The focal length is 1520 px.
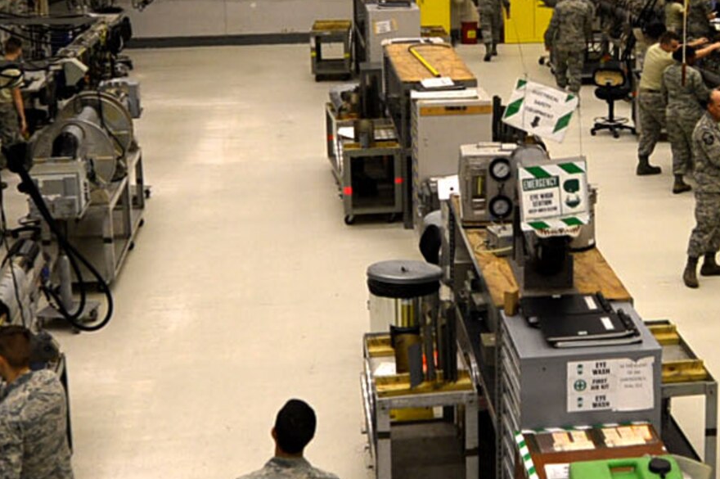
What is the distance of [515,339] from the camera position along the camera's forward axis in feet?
21.6

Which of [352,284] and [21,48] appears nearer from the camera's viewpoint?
[352,284]

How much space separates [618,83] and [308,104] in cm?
460

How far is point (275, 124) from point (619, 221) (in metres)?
6.13

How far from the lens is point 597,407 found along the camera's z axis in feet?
21.1

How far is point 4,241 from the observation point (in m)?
8.88

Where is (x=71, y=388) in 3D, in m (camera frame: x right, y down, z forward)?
(-1.84, 0.95, 9.64)

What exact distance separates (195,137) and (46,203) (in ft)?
26.0

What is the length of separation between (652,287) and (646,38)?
576cm

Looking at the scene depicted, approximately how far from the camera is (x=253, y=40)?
24.8 meters

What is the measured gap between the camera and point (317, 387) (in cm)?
944

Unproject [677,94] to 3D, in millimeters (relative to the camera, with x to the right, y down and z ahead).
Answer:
(2842, -1294, 13876)

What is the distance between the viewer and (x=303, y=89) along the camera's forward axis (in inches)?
814

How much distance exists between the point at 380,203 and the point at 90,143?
122 inches

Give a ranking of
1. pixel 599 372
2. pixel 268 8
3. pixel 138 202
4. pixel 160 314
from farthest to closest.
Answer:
pixel 268 8, pixel 138 202, pixel 160 314, pixel 599 372

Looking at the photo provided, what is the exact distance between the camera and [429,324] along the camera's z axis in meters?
7.79

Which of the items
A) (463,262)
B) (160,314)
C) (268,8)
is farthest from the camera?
(268,8)

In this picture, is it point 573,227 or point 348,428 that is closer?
point 573,227

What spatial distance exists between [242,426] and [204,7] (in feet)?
54.6

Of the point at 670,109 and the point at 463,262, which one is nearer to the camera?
the point at 463,262

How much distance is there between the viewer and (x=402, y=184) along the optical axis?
13425 millimetres

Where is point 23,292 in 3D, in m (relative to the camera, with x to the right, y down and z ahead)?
(-1.86, 0.29, 8.34)

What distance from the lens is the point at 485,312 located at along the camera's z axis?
25.8 ft
